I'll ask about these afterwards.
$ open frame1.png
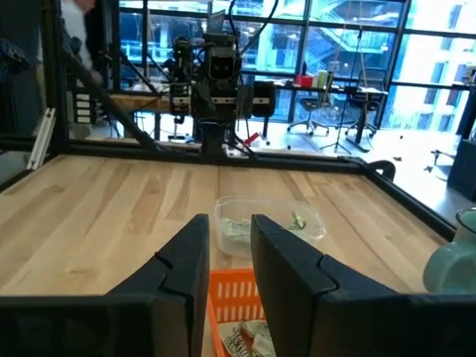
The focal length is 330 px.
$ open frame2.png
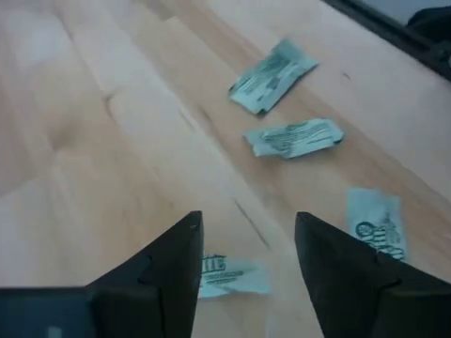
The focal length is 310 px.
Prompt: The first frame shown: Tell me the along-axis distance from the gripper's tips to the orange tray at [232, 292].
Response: 14.7cm

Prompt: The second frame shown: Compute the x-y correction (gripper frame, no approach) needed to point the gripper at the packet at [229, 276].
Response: Left: 0.7cm / down: 3.8cm

